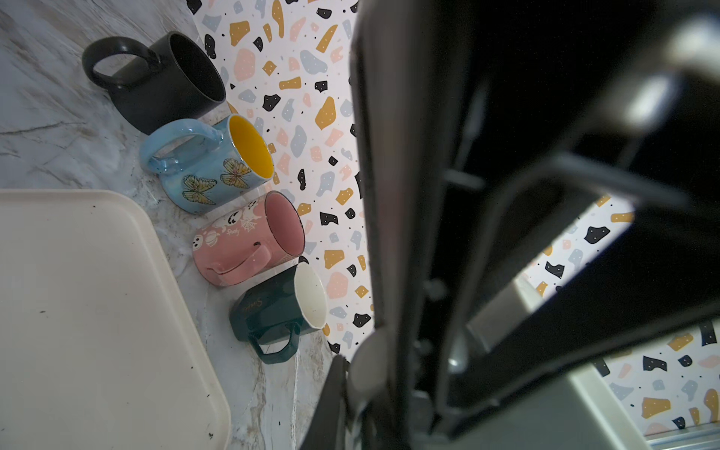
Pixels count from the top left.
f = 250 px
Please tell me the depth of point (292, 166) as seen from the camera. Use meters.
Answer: I'd estimate 0.569 m.
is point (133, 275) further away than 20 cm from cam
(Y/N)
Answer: Y
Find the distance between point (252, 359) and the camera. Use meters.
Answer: That's 0.352 m.
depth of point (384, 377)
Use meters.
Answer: Somewhere near 0.069 m.
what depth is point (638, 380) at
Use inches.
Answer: That's 20.1 in.
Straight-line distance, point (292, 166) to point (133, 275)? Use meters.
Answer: Roughly 0.371 m.
